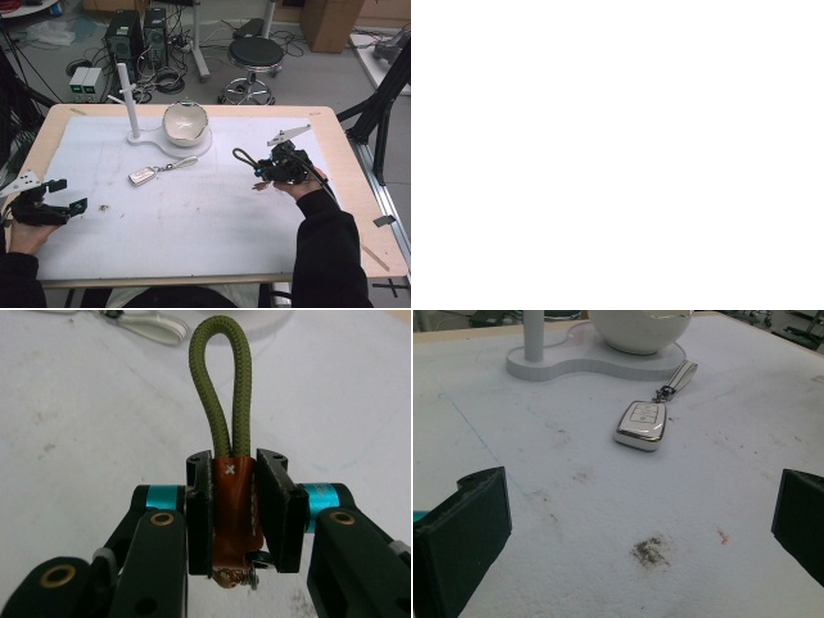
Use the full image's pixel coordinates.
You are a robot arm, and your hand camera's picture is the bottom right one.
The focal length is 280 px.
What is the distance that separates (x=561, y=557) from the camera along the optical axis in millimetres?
155

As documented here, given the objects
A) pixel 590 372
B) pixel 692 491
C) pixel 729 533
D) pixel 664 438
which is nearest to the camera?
pixel 729 533

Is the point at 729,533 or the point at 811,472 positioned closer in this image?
the point at 729,533

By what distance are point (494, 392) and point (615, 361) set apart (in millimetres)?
144

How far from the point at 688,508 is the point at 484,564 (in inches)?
6.01

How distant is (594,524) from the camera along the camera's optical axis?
0.175 m

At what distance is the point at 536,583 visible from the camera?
142 mm

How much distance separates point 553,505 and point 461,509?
0.382 ft

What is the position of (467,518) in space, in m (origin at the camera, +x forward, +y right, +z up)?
(0.067, -0.037, -0.013)

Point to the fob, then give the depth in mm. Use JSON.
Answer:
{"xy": [643, 424], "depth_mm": 239}

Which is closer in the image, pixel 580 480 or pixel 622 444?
pixel 580 480

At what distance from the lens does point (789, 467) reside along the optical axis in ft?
0.862

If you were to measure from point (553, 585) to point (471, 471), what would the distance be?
9.9 centimetres

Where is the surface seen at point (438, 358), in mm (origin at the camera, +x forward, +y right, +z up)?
(290, -192, 113)

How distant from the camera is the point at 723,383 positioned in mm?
381

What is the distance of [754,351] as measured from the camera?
52.5cm

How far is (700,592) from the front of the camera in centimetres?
15.6

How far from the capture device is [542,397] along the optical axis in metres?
0.271
